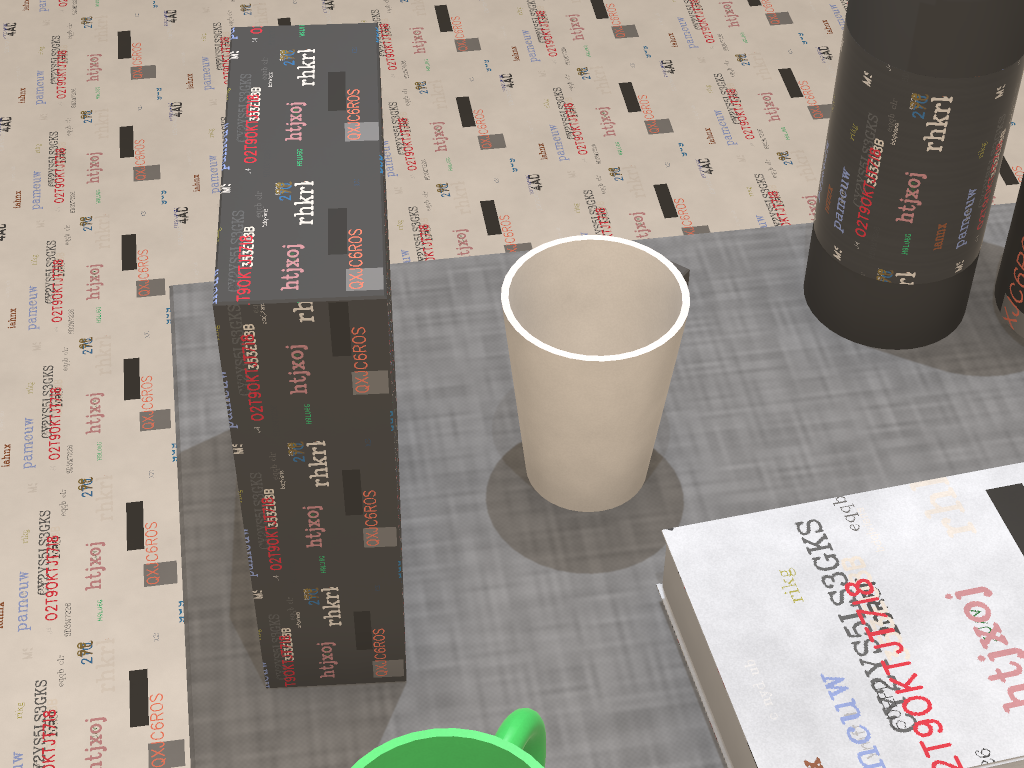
- Which sits in front relative to the camera, the box at (312, 351) or the cup at (589, 397)?
- The box is in front.
- Which sits in front relative to the camera, the point at (651, 279) or the point at (351, 316)?
- The point at (351, 316) is in front.
- Which sits in front relative to the camera, the point at (674, 613) or the point at (405, 18)?
- The point at (674, 613) is in front.
- depth of the point at (878, 163)
I need it in cm.
- 78.8 cm or so.
